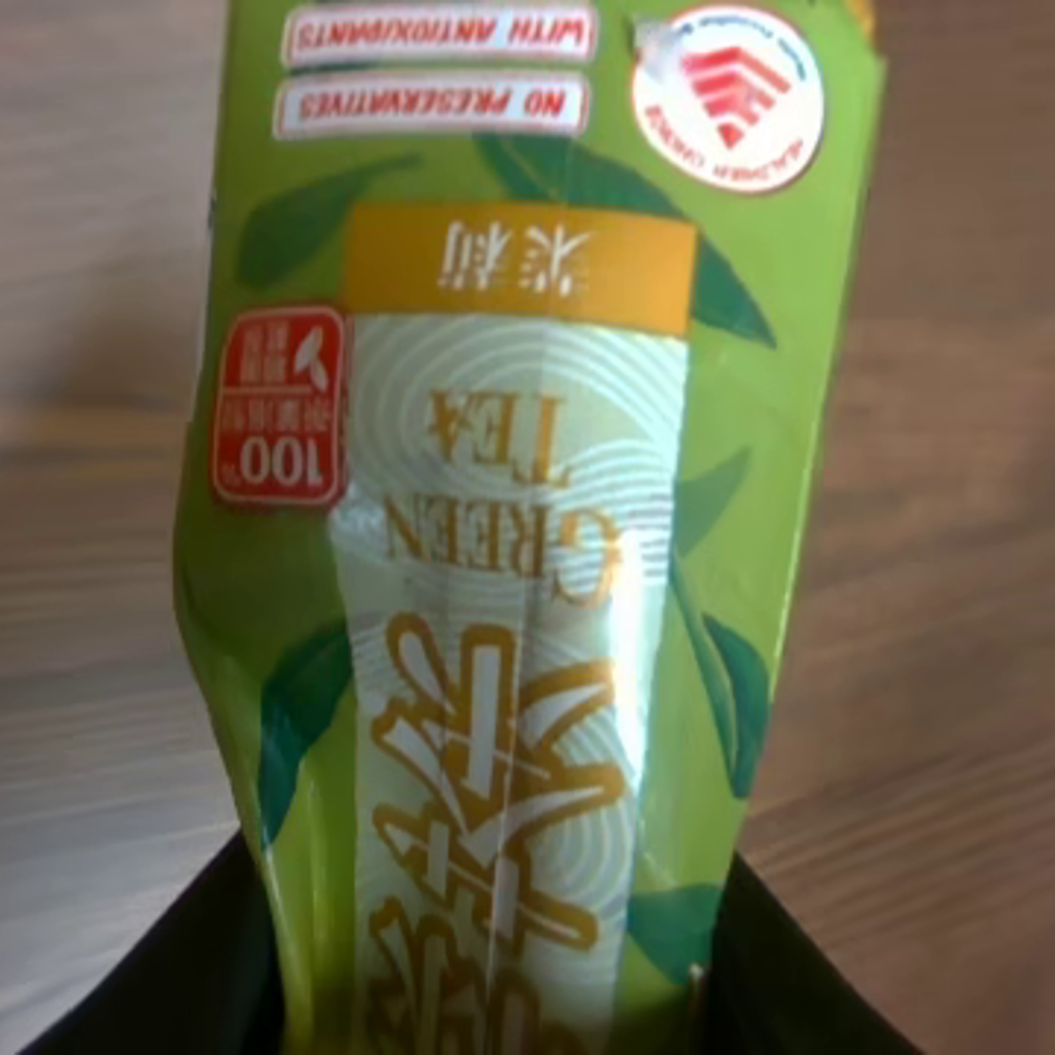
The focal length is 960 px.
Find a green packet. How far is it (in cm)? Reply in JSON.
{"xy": [543, 186], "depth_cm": 6.2}
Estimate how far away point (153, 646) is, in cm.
27.2
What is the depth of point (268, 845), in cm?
7.2
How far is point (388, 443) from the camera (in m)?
0.065
